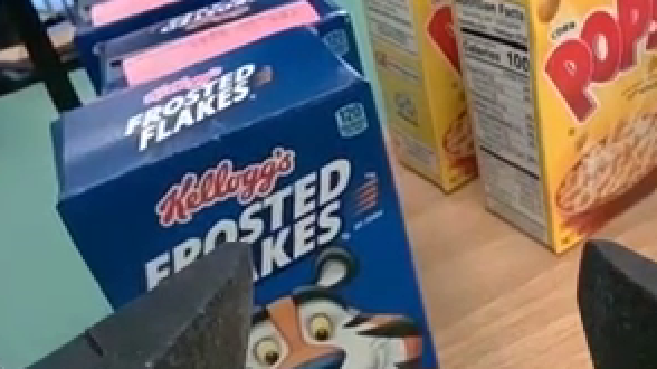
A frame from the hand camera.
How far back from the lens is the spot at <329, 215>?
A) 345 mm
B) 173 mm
B
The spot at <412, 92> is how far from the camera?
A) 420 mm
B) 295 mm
B
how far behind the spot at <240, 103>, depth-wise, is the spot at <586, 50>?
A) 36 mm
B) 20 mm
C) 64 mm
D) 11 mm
C
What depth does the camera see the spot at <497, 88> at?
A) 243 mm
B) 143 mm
A
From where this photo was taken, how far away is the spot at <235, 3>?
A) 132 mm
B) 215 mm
B
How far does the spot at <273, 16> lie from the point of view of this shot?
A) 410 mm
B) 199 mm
B
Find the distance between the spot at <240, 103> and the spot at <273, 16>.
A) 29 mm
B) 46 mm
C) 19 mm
B
